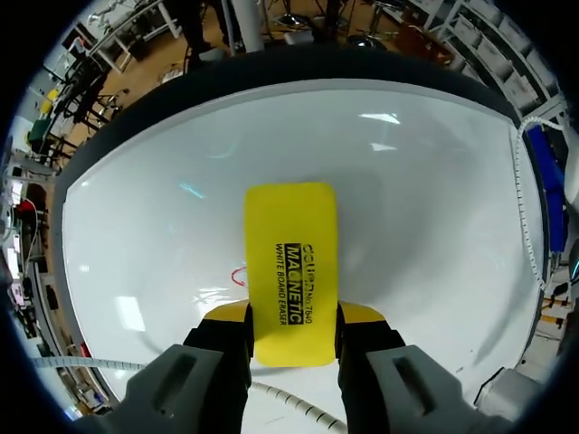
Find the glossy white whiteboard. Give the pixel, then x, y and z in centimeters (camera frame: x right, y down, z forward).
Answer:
[407,208], at (8.4, -1.0, 12.3)

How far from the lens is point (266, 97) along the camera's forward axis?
0.445 ft

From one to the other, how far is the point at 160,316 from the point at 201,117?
18.0 centimetres

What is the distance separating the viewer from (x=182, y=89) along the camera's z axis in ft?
0.472

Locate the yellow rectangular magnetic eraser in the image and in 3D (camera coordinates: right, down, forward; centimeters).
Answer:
(291, 272), at (-0.1, 2.4, 8.8)

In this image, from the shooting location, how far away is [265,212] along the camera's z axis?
9.0 centimetres

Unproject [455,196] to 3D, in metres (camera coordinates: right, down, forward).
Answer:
(0.142, -0.022, 0.123)

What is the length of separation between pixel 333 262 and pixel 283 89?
0.144 metres

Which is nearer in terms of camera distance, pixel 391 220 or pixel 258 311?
pixel 258 311

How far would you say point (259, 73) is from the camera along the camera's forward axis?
0.139 metres

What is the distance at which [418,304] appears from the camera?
0.116m

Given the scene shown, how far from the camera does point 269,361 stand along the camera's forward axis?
8.5cm

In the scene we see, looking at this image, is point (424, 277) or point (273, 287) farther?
point (424, 277)

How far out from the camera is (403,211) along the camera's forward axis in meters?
0.123

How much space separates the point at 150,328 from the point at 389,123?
0.284 m

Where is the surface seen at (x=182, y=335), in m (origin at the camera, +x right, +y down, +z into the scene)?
(-0.095, 0.097, 0.119)

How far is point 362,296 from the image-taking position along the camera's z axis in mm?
119

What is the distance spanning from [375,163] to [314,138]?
4.9 cm
